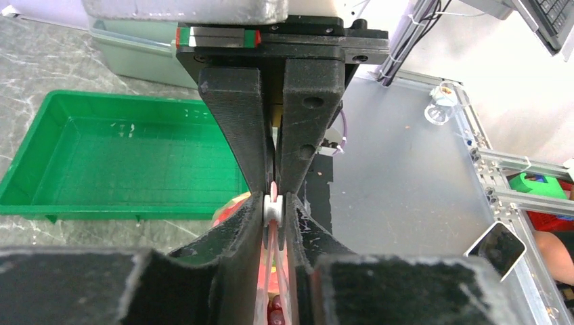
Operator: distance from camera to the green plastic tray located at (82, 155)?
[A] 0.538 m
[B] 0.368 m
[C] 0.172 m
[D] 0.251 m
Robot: A
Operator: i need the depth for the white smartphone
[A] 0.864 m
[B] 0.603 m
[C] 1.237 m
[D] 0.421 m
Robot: B
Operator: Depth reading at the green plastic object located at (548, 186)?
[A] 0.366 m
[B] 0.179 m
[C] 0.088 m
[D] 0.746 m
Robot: D
